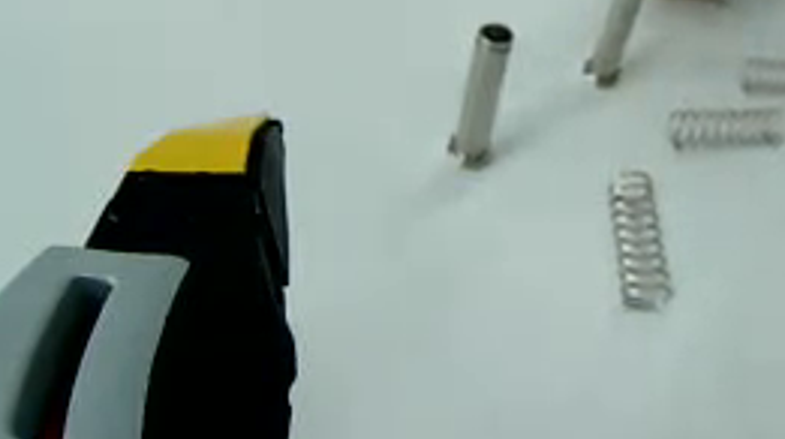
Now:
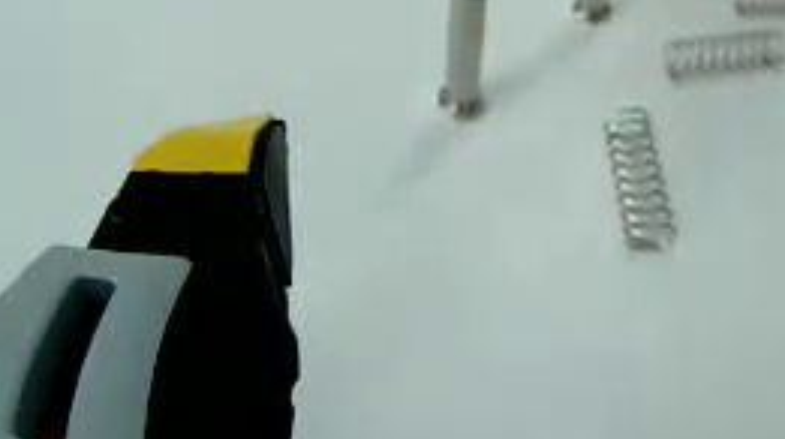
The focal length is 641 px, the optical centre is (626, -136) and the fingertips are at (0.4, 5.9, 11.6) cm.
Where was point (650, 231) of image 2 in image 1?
[646, 292]
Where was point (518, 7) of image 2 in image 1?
[531, 66]
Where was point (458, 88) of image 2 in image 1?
[468, 139]
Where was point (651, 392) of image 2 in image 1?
out of view
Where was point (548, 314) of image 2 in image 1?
[544, 362]
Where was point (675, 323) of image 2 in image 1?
[665, 377]
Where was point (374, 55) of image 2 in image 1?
[387, 98]
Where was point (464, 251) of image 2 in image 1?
[466, 296]
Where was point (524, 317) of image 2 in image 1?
[520, 363]
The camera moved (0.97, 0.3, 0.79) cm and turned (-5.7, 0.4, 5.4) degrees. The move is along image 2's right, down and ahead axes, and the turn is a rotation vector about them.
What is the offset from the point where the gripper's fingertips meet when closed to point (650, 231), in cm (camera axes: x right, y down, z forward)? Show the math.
Match in image 1: (646, 292)
Lens distortion: too large to triangulate
Depth ~ 17.8 cm
Right of the camera ~ 0.7 cm
Down from the camera ~ 11.6 cm
From the fingertips = (right, down, depth) - fingertips = (0.7, 11.6, 17.8) - (0.4, 5.9, 11.6) = (0.3, 5.7, 6.2) cm
Is that point where the fingertips would close? no
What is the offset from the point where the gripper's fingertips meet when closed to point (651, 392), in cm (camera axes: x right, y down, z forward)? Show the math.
Match in image 1: out of view, so can't triangulate
Depth ~ 12.7 cm
Right of the camera ~ 0.6 cm
Down from the camera ~ 14.1 cm
From the fingertips = (right, down, depth) - fingertips = (0.6, 14.1, 12.7) - (0.4, 5.9, 11.6) = (0.2, 8.2, 1.1) cm
Is that point where the fingertips would close? no
